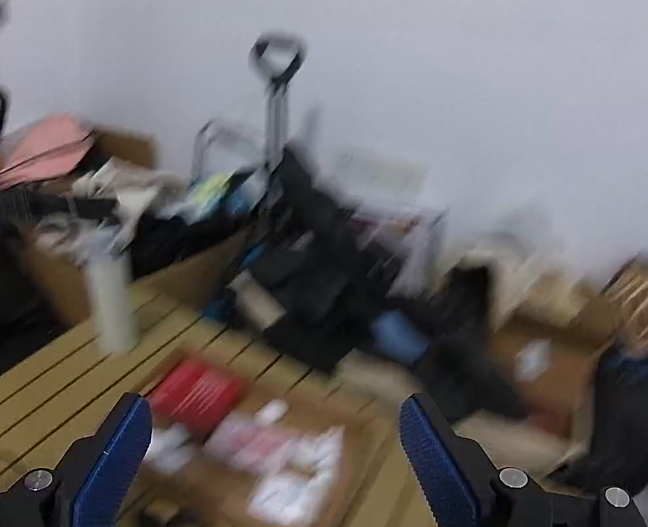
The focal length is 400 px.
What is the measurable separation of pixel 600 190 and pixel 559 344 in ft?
1.42

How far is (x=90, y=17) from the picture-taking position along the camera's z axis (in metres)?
1.22

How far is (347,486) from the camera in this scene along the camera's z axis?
0.48m

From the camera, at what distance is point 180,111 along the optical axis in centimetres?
124.1

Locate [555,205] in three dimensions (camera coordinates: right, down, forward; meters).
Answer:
(0.575, -0.149, 0.864)

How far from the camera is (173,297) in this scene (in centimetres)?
87.3

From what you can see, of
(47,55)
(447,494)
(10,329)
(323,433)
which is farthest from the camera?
(47,55)

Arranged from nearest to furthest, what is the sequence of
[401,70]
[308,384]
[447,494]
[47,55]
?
[447,494], [308,384], [401,70], [47,55]

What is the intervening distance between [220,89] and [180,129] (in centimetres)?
22.3

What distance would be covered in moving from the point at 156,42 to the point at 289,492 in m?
1.40

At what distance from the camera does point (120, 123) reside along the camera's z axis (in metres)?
1.38

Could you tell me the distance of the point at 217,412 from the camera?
20.17 inches

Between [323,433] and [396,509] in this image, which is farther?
[323,433]

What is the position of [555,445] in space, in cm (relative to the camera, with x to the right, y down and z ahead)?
(40.9, 30.0, 55.5)

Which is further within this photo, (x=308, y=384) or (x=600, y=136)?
(x=600, y=136)

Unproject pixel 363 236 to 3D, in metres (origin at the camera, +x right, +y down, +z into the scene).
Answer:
(0.101, -0.069, 1.022)

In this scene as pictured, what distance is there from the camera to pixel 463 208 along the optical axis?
3.224 feet

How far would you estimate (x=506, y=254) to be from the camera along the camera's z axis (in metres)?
0.82

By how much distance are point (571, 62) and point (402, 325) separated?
0.76m

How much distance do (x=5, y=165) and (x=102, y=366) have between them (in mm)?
1117

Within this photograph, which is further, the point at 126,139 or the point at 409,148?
the point at 126,139

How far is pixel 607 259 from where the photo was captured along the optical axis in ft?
2.73

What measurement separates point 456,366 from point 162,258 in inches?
25.56
